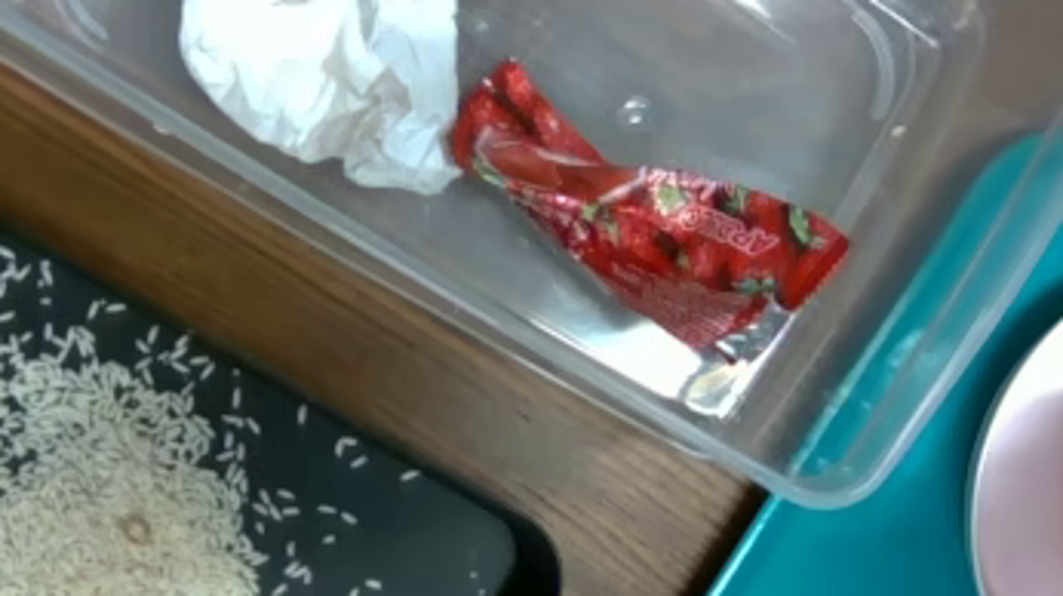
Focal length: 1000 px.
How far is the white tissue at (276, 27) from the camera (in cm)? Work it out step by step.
Physical size ≈ 8.3 cm
Edges: (182, 27), (453, 27)
Size in the image = 453 − 182 = 271 px
Distance from the camera = focal length × physical size ÷ size in the image = 1000 × 8.3 ÷ 271 = 30.6 cm
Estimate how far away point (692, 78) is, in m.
0.35
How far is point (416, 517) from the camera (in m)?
0.36
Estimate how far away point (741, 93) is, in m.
0.35
